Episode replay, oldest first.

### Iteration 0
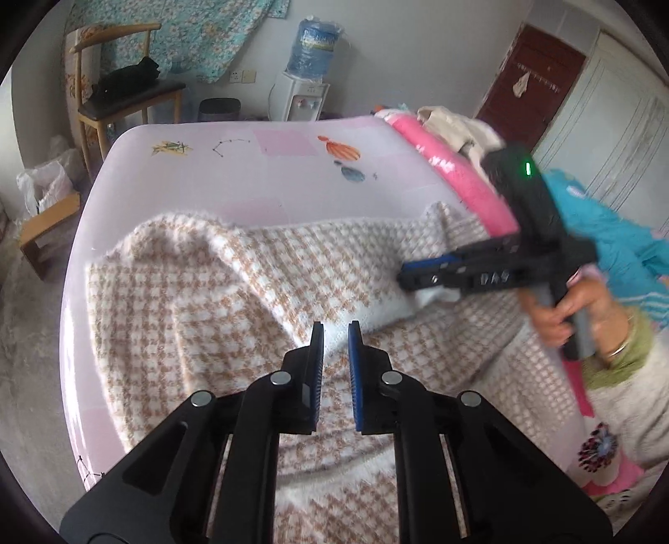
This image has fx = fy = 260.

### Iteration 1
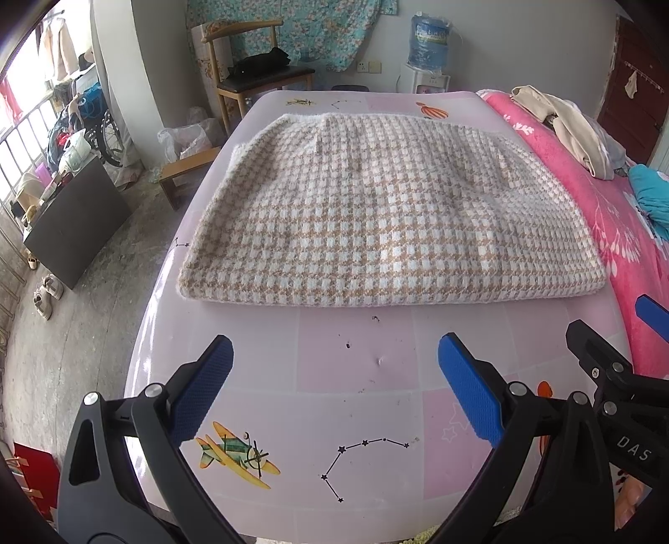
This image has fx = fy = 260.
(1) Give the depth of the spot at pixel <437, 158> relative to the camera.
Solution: In this image, the depth of the spot at pixel <437, 158> is roughly 0.253 m.
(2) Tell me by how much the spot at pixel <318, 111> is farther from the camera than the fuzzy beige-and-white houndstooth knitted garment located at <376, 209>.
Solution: From the viewpoint, the spot at pixel <318, 111> is farther than the fuzzy beige-and-white houndstooth knitted garment located at <376, 209> by approximately 0.222 m.
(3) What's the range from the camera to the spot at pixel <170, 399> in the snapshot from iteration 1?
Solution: The spot at pixel <170, 399> in the snapshot from iteration 1 lies at roughly 0.062 m from the camera.
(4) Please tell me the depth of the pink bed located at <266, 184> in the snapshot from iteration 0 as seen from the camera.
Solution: The depth of the pink bed located at <266, 184> in the snapshot from iteration 0 is 0.308 m.
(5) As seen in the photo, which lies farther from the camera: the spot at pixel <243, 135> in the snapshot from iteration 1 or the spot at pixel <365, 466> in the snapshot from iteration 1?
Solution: For the spot at pixel <243, 135> in the snapshot from iteration 1 versus the spot at pixel <365, 466> in the snapshot from iteration 1, the deeper object is the spot at pixel <243, 135> in the snapshot from iteration 1.
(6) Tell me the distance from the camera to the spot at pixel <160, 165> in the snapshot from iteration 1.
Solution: Measured from the camera, the spot at pixel <160, 165> in the snapshot from iteration 1 is 1.225 m away.
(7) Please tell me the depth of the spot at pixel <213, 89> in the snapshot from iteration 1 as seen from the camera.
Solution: From the lens, the spot at pixel <213, 89> in the snapshot from iteration 1 is about 1.196 m away.
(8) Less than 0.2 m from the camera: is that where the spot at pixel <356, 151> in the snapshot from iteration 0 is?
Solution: no
